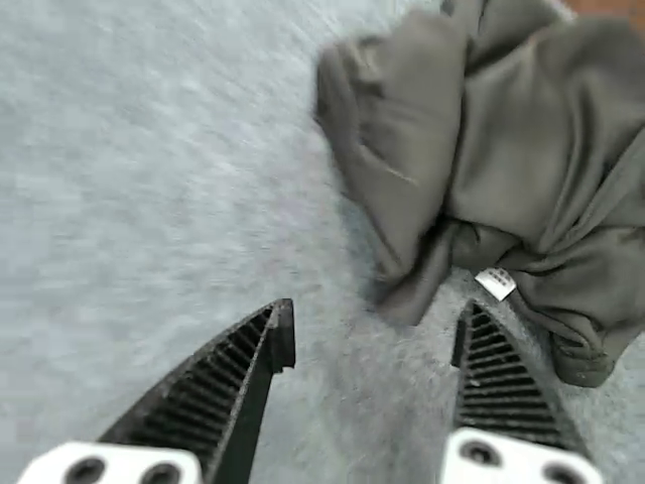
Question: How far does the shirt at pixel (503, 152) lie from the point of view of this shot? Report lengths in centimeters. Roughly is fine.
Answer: 14 cm

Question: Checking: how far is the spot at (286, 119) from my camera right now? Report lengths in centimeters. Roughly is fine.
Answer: 17 cm

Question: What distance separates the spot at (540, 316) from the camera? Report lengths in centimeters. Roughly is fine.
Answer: 15 cm

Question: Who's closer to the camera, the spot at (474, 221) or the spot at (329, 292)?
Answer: The spot at (474, 221)

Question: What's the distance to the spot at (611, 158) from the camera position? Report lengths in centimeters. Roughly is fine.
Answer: 14 cm

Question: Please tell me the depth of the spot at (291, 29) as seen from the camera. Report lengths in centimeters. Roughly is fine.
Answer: 18 cm

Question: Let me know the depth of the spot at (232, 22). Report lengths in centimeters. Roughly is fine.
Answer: 18 cm

